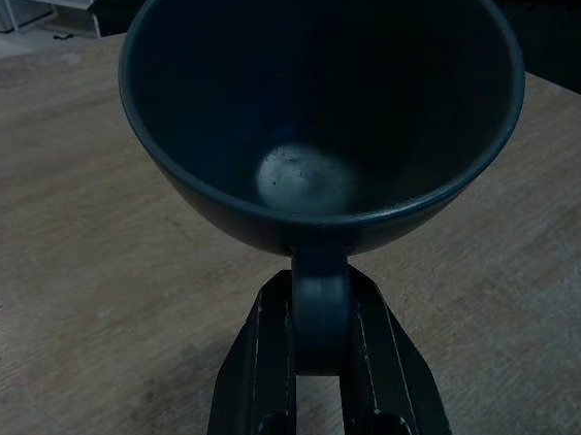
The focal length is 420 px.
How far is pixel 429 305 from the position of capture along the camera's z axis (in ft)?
0.796

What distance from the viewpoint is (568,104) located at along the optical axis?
0.424 m

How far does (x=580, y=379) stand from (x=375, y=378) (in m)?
0.212

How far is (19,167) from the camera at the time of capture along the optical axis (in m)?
0.312

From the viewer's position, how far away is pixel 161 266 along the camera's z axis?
25.1 cm

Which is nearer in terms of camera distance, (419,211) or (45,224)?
(419,211)

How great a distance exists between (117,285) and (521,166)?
0.313m

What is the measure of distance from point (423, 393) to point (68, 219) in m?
0.268

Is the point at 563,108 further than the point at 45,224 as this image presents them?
Yes

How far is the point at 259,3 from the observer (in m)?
0.122

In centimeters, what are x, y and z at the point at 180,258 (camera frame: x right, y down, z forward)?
(-6.7, 2.5, 25.7)

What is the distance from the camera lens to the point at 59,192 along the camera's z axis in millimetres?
294

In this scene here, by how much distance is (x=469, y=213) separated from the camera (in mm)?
299

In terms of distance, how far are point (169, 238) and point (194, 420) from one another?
0.115 metres

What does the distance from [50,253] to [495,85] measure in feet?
0.831

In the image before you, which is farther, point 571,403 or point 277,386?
point 571,403

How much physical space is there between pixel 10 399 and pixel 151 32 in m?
0.183

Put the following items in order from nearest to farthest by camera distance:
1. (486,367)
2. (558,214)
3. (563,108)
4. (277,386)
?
(277,386), (486,367), (558,214), (563,108)

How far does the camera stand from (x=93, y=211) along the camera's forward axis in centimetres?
28.2

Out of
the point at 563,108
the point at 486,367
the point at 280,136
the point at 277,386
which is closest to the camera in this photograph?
the point at 277,386

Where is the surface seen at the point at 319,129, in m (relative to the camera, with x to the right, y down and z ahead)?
(0.011, -0.033, 0.158)

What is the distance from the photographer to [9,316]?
0.719 ft

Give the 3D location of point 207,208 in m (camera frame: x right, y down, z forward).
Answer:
(-0.015, -0.002, 0.080)
